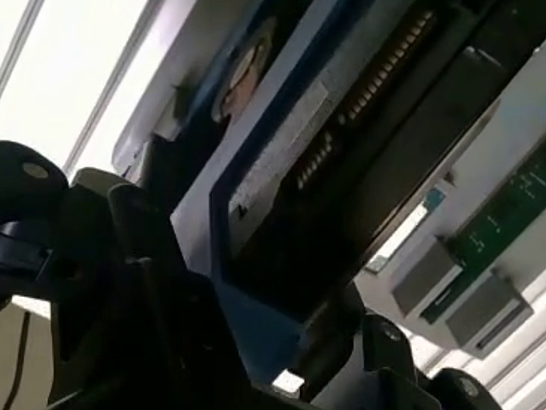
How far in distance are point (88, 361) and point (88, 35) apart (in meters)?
0.17

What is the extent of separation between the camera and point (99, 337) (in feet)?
0.32

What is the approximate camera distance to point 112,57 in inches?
9.18

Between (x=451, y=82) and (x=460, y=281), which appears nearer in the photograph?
(x=451, y=82)

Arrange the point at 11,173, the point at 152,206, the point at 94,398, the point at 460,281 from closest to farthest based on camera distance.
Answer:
the point at 94,398, the point at 11,173, the point at 152,206, the point at 460,281

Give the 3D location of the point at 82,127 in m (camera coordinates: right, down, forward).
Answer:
(-0.080, -0.033, 0.245)

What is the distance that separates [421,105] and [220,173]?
5.6 cm

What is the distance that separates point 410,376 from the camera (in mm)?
116

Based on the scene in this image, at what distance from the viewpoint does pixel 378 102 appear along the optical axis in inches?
3.73

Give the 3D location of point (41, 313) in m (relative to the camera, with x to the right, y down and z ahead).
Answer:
(-0.119, 0.056, 0.292)

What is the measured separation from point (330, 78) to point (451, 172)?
169mm

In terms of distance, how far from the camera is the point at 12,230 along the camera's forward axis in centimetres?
9.6

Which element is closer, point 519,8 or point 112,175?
point 519,8

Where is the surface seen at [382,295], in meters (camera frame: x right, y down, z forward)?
(0.052, 0.044, 0.290)

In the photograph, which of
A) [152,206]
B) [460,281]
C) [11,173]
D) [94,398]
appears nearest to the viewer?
[94,398]

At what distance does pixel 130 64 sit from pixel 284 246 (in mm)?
156

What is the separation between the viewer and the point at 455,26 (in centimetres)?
9.0

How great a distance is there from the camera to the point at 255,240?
10.6cm

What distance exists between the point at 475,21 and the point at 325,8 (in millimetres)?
42

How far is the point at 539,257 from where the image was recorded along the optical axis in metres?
0.29

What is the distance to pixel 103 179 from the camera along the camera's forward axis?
0.13 metres

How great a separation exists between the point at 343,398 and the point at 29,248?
6.3cm

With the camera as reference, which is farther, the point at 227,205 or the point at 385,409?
the point at 227,205
